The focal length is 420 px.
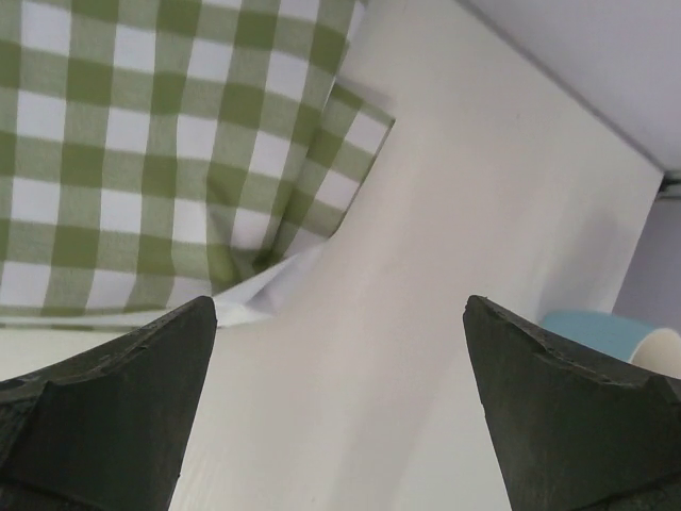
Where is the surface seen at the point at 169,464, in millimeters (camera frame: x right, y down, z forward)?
(-46, 55, 108)

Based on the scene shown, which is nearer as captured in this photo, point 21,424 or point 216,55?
point 21,424

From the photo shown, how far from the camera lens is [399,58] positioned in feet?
1.10

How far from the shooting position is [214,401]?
31.0cm

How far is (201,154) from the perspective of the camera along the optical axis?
0.25m

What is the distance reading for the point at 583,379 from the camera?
3.04 inches

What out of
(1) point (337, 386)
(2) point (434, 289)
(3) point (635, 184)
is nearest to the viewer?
(1) point (337, 386)

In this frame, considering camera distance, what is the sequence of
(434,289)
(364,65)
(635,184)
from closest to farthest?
(364,65) → (434,289) → (635,184)

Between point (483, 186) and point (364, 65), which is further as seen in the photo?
point (483, 186)

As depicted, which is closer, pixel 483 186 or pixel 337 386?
pixel 337 386

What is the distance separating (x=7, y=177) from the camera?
0.24 metres

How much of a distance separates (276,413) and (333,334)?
0.08m

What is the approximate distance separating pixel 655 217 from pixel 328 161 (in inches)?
18.18

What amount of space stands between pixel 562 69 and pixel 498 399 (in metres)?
0.39

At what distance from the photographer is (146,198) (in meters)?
0.26

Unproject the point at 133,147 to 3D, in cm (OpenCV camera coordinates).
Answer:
(-13.3, -6.8, 26.1)

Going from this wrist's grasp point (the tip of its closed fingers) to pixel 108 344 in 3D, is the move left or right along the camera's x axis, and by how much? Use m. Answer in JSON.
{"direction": "left", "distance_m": 0.054}

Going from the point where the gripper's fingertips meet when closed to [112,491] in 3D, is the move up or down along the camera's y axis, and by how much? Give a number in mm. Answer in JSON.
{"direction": "down", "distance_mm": 30}

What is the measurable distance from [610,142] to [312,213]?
35.4 cm

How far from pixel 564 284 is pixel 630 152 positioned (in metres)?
0.17

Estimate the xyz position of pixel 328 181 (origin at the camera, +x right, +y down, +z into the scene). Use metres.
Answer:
(-0.012, -0.055, 0.312)

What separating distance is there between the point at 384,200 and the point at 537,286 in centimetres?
20.2

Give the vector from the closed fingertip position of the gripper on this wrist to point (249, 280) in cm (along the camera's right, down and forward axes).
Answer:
(-5.8, -0.1, 11.6)

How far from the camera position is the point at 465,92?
364 mm

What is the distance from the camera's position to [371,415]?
36.7 cm

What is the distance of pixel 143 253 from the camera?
0.26m

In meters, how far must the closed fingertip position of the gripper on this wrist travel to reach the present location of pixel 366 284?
0.20
